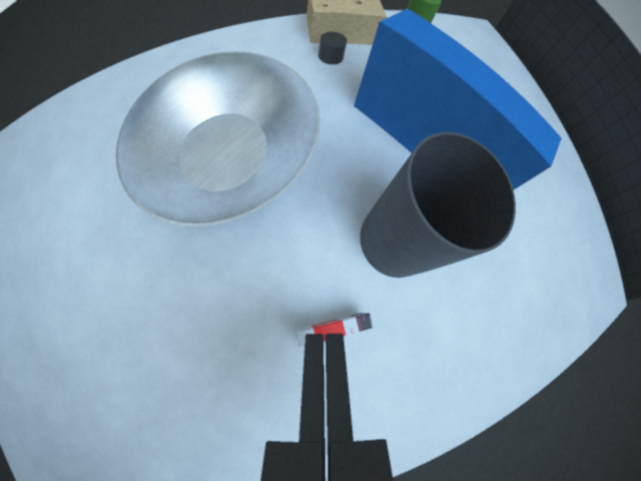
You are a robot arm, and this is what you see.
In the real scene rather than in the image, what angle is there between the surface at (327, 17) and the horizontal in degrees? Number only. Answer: 89
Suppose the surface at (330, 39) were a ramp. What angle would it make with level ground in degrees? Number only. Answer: 1
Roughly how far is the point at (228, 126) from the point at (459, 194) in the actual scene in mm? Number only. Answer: 204
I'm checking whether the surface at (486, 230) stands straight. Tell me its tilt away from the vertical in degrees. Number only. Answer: 0
